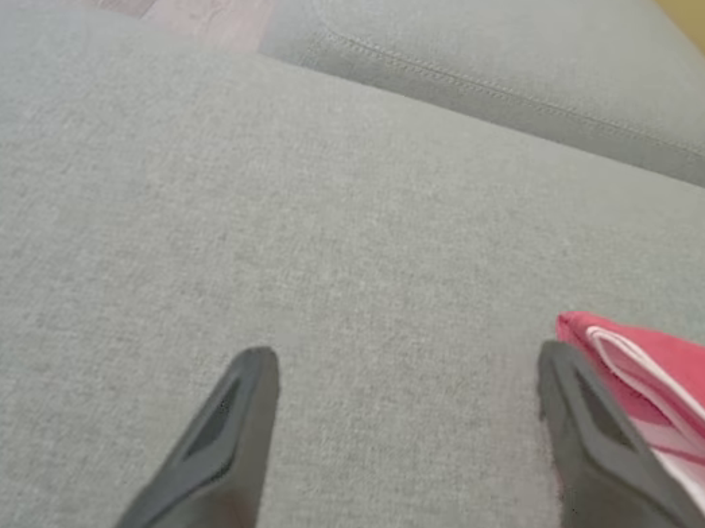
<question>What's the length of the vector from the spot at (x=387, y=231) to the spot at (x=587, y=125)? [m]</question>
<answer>0.398 m.</answer>
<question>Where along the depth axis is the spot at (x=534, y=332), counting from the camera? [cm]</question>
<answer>26.3 cm.</answer>
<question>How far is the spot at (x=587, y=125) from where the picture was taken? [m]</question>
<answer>0.613 m.</answer>
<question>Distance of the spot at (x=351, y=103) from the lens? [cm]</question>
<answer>39.9 cm.</answer>
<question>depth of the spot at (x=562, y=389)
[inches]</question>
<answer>3.6 in.</answer>
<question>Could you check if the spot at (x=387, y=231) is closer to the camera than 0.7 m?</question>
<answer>Yep.</answer>
